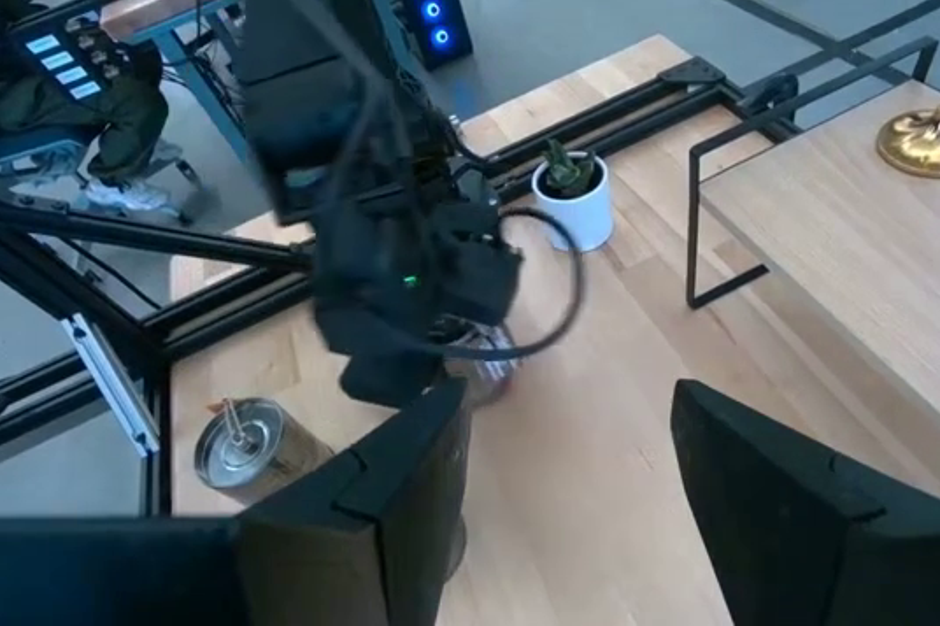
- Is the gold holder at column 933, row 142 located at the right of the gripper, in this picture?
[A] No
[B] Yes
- B
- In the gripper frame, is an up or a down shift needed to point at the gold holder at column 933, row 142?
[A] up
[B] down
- A
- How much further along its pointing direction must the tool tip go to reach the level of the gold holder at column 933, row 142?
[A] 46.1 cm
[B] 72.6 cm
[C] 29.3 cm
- C
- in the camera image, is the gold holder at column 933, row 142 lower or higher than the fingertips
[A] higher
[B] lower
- A
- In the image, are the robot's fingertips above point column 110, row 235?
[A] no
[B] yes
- A
